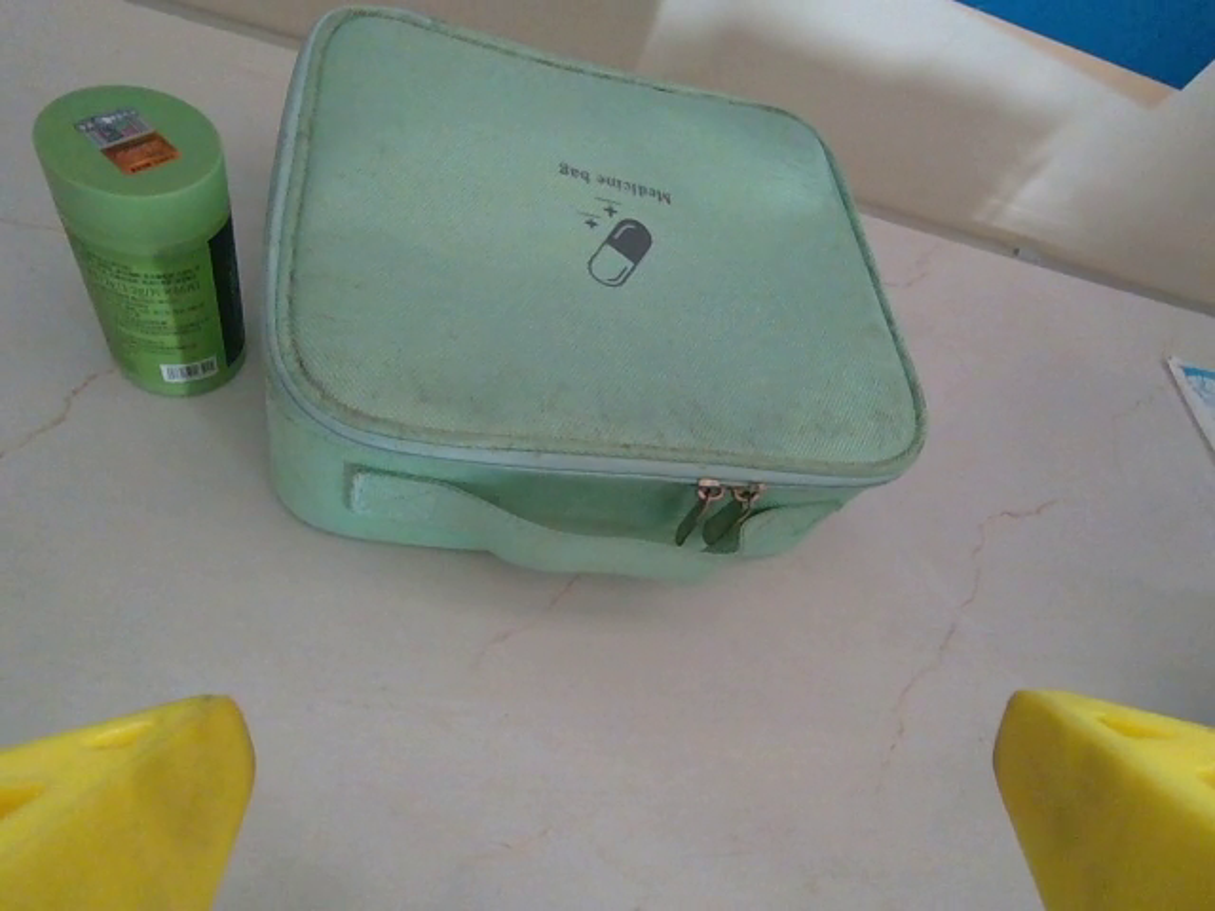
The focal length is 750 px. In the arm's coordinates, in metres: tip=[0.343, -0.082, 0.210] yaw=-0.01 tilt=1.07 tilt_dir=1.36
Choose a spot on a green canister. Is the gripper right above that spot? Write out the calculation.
Green canister: pixel (143, 236)
Spot straight below the gripper: (421, 862)
Gap right in the picture ~ -0.118 m
Gap up in the picture ~ 0.158 m
Picture right, in the arm's axes = (cos(yaw), sin(yaw)) = (cos(-0.01), sin(-0.01)) = (1.000, -0.010)
Picture up, in the arm's axes = (-sin(yaw), cos(yaw)) = (0.010, 1.000)
Move = gap right * picture right + gap up * picture up = -0.118 * (1.000, -0.010) + 0.158 * (0.010, 1.000) = (-0.116, 0.159) m
Target = tip + move = (0.343, -0.082) + (-0.116, 0.159) = (0.227, 0.077) m
Length of the move = sqrt((-0.116)**2 + 0.159**2) = 0.197 m
Lined up (within 0.02 m)? 0.197 >= 0.02, so no
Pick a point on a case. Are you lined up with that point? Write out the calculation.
Case: pixel (572, 285)
Spot straight below the gripper: (421, 862)
Gap right in the picture ~ 0.019 m
Gap up in the picture ~ 0.185 m
Picture right, in the arm's axes = (cos(yaw), sin(yaw)) = (cos(-0.01), sin(-0.01)) = (1.000, -0.010)
Picture up, in the arm's axes = (-sin(yaw), cos(yaw)) = (0.010, 1.000)
Move = gap right * picture right + gap up * picture up = 0.019 * (1.000, -0.010) + 0.185 * (0.010, 1.000) = (0.021, 0.185) m
Target = tip + move = (0.343, -0.082) + (0.021, 0.185) = (0.364, 0.103) m
Length of the move = sqrt(0.021**2 + 0.185**2) = 0.186 m
Lined up (within 0.02 m)? 0.186 >= 0.02, so no
